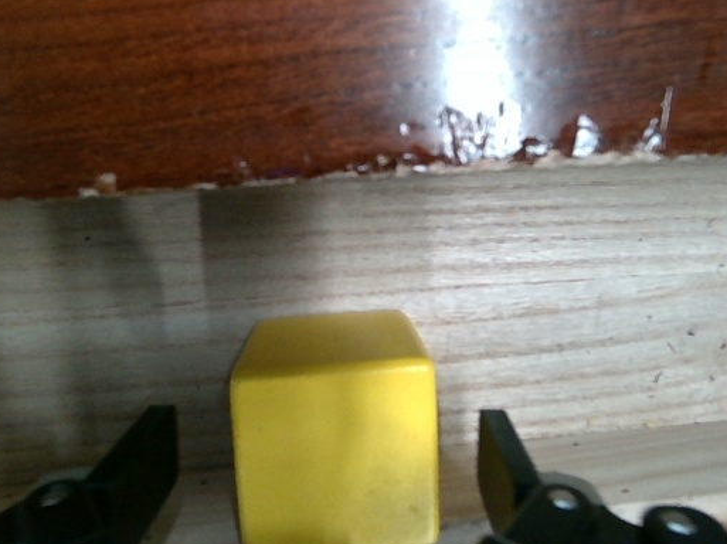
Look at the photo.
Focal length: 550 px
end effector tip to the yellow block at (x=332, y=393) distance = 1.6 in
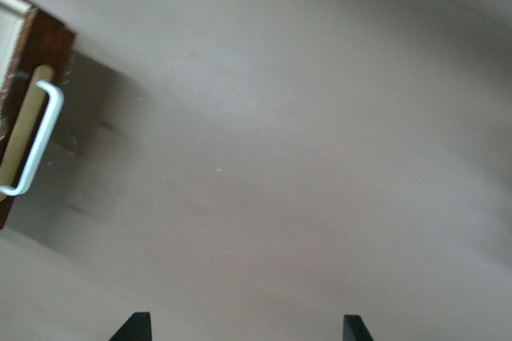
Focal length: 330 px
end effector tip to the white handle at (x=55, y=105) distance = 16.6 in
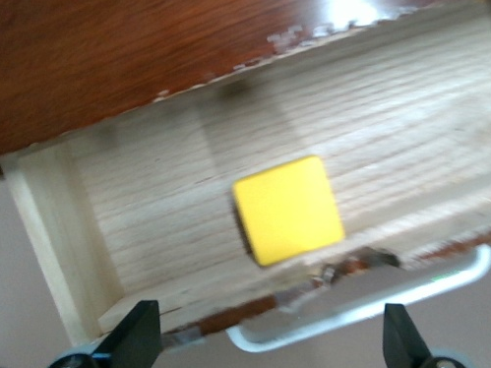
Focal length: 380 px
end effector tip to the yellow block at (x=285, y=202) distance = 2.3 in
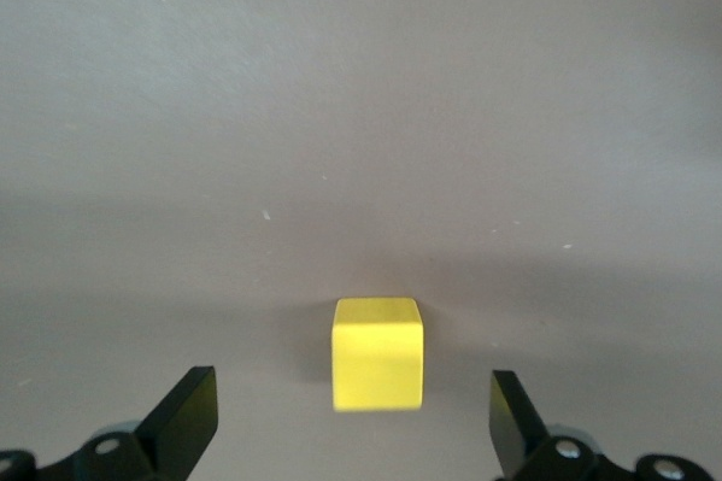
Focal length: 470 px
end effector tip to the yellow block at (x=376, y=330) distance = 3.1 in
